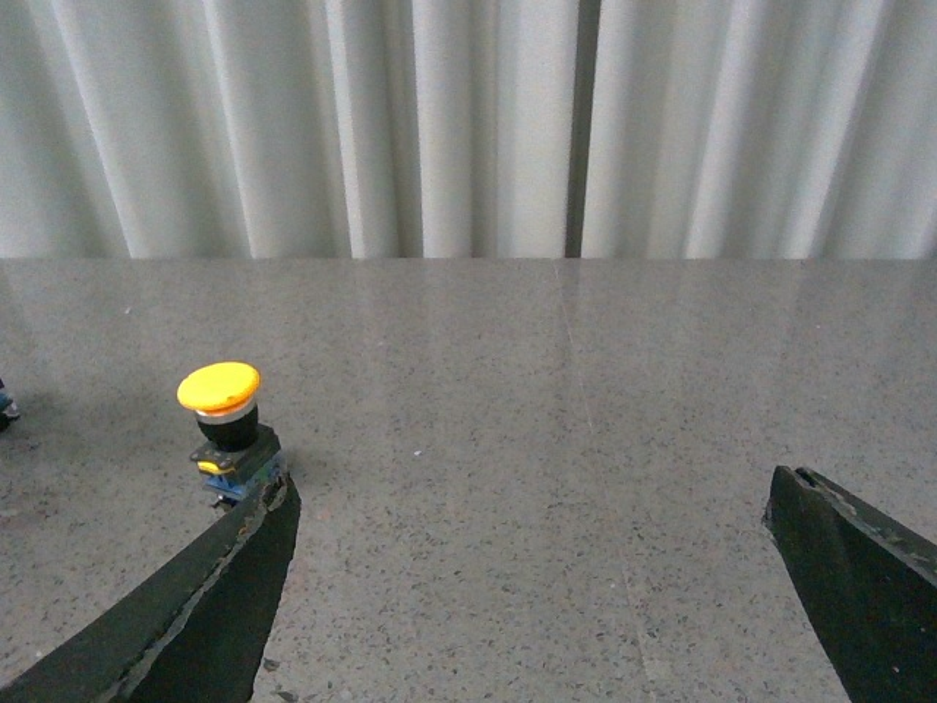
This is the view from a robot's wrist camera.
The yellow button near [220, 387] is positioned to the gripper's left.
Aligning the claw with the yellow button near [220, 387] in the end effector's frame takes 13 cm left and 9 cm down.
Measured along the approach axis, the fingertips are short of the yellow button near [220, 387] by 17 cm.
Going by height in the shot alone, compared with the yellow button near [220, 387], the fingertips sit lower.
